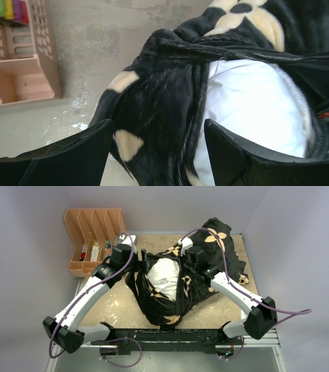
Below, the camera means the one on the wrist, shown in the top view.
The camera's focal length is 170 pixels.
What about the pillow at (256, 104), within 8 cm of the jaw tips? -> no
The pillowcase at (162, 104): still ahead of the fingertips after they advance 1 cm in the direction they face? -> yes
